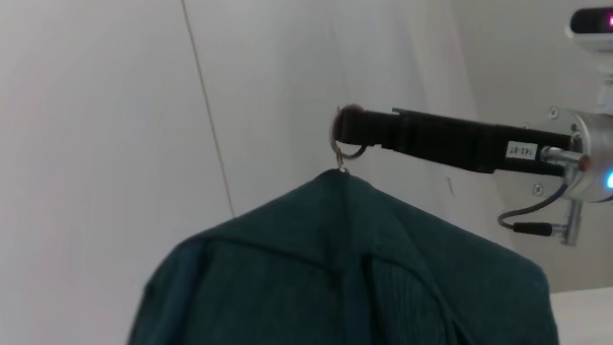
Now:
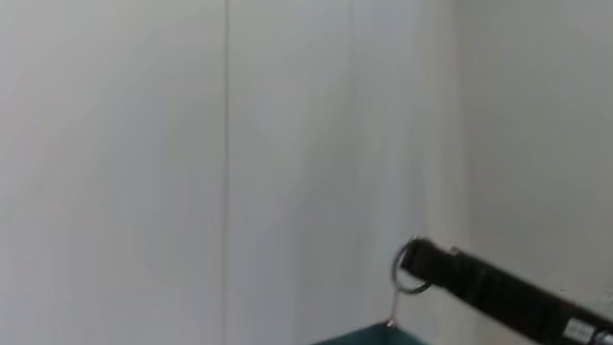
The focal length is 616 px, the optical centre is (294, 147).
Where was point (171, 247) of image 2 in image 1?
[159, 157]
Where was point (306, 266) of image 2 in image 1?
[303, 153]
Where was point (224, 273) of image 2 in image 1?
[219, 173]
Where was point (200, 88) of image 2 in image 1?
out of view
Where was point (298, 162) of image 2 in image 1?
[274, 54]
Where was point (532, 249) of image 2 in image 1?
[534, 96]
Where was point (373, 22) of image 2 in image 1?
out of view
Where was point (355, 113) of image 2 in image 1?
out of view
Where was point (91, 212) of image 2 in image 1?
[68, 137]
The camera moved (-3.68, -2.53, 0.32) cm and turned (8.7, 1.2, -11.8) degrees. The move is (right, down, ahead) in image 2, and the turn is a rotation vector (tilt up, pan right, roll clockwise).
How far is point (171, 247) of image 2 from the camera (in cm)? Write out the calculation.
Same point in image 1: (159, 157)
Lens distortion: small
Without the rotation = (159, 157) rotated by (-8.7, -1.2, 11.8) degrees = (135, 221)
Shift in x = 135 - 171 = -36 px
Pixels from centre = 135 - 294 = -159 px
Depth = (focal length * move right - pixels from centre * move ahead) / shift = (616 * (-3.68) - (-159) * 0.32) / (-36) = (-2266.88 - (-50.88)) / (-36) = -2216 / (-36) = 61.6 cm
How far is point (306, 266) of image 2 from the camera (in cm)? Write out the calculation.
Same point in image 1: (303, 153)
Lens distortion: small
Without the rotation = (303, 153) rotated by (-8.7, -1.2, 11.8) degrees = (279, 247)
Shift in x = 279 - 306 = -27 px
Pixels from centre = 279 - 294 = -15 px
Depth = (focal length * move right - pixels from centre * move ahead) / shift = (616 * (-3.68) - (-15) * 0.32) / (-27) = (-2266.88 - (-4.8)) / (-27) = -2262.08 / (-27) = 83.8 cm
